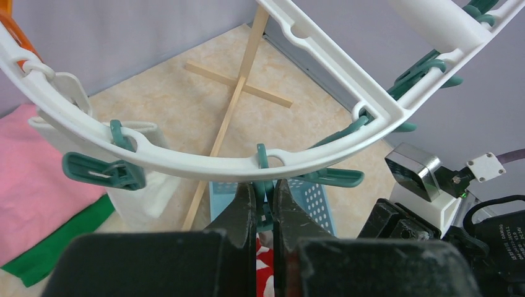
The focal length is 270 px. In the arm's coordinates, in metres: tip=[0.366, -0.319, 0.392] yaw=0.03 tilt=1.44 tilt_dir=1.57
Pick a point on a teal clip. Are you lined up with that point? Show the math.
Teal clip: pixel (266, 207)
Spot straight below the gripper: (266, 183)
Error right in the image ≈ -0.005 m
Error up in the image ≈ -0.021 m
Image right, in the arm's axes = (cos(yaw), sin(yaw)) = (cos(0.03), sin(0.03)) = (1.000, 0.030)
Image up, in the arm's axes = (-sin(yaw), cos(yaw)) = (-0.030, 1.000)
Move = error right × image right + error up × image up = -0.005 × (1.000, 0.030) + (-0.021) × (-0.030, 1.000) = (-0.004, -0.021) m
Goal = tip + move = (0.366, -0.319) + (-0.004, -0.021) = (0.362, -0.340) m
Distance to move = √((-0.004)² + (-0.021)²) = 0.021 m
Lined up (within 0.02 m)? 0.021 ≥ 0.02, so no
